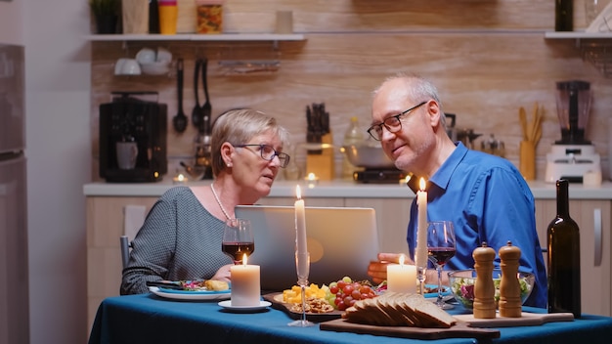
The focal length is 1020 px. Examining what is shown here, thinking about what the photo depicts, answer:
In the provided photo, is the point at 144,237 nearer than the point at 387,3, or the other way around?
the point at 144,237

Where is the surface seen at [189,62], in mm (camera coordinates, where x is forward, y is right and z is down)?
(5078, -582, -548)

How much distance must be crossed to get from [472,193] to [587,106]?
7.32 ft

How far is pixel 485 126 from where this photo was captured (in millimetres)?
5035

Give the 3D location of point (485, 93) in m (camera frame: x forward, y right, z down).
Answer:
(5.03, 0.88, -0.39)

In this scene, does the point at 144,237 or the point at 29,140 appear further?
the point at 29,140

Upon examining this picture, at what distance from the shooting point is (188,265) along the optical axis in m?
3.00

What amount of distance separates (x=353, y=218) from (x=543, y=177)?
2715 mm

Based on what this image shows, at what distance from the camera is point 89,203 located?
15.2ft

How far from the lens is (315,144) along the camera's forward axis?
4926 mm

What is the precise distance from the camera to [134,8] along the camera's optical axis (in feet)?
16.0

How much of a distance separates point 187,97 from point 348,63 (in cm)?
82

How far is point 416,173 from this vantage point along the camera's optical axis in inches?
123

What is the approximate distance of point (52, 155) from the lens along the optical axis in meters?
5.09

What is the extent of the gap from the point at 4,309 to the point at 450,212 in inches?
89.4

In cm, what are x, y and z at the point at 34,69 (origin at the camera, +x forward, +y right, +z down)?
(506, -135, -51)

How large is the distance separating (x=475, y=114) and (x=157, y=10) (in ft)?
5.37

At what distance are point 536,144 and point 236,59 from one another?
5.07ft

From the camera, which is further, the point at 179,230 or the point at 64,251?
the point at 64,251

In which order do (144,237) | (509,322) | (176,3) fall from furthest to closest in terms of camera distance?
(176,3) > (144,237) > (509,322)

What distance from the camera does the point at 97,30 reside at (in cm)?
498

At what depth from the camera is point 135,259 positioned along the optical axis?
2.97 m

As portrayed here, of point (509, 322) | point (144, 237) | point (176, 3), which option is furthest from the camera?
point (176, 3)
